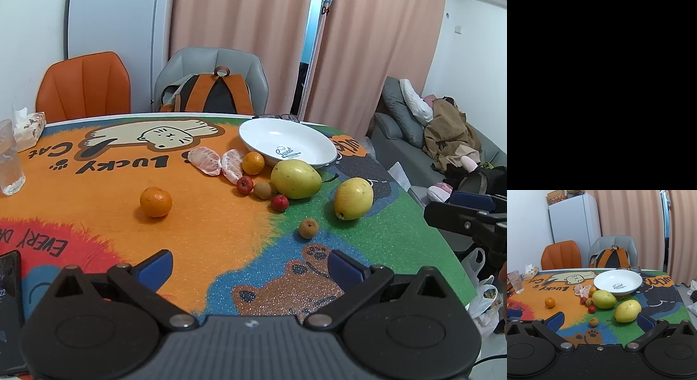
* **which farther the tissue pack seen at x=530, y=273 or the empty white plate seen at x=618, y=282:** The tissue pack.
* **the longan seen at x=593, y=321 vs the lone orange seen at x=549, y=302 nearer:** The longan.
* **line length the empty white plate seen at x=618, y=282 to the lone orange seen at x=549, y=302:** 30.9 cm.
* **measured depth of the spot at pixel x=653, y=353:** 4.7 cm.
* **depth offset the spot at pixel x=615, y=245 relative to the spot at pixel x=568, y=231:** -29.4 cm.
